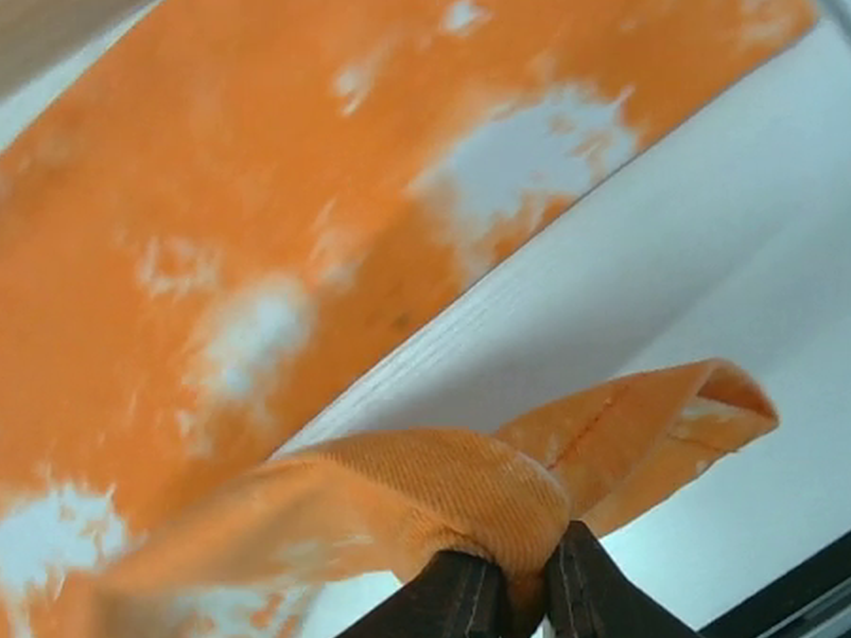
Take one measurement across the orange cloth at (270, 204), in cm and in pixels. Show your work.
True size ~ 15.9 cm
Endpoints: (129, 32), (390, 349)
Size in the image = sqrt((390 - 129)**2 + (349 - 32)**2) = 411 px
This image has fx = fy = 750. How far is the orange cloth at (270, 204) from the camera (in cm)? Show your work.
Distance = focal length * true size / size in the image = 750 * 15.9 / 411 = 29.0 cm
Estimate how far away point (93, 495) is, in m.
0.35
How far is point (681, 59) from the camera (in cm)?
28.0
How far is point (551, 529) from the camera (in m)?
0.13
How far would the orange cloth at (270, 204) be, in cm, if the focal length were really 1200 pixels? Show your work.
Distance = focal length * true size / size in the image = 1200 * 15.9 / 411 = 46.4 cm
